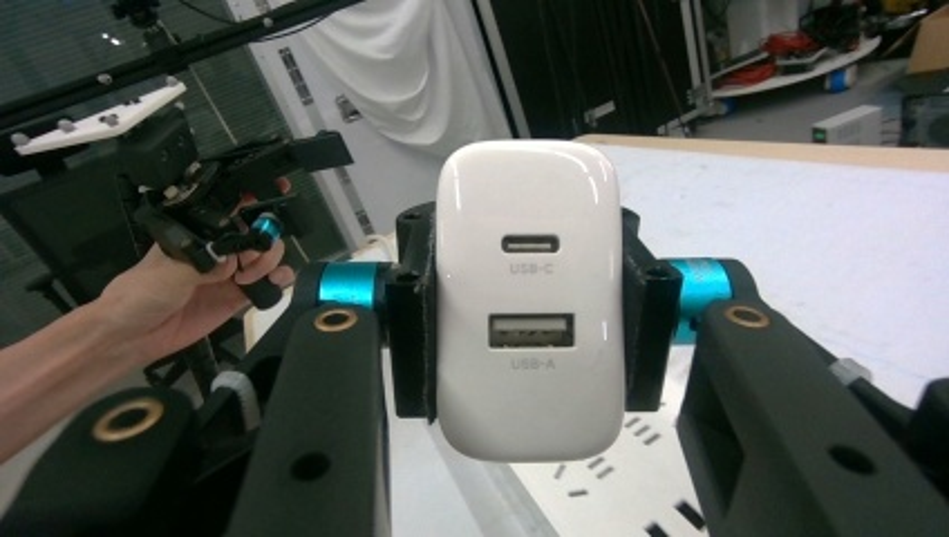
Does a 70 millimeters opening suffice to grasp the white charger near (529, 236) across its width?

yes

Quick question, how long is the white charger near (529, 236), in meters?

0.062 meters

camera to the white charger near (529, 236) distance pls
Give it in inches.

3.7 inches

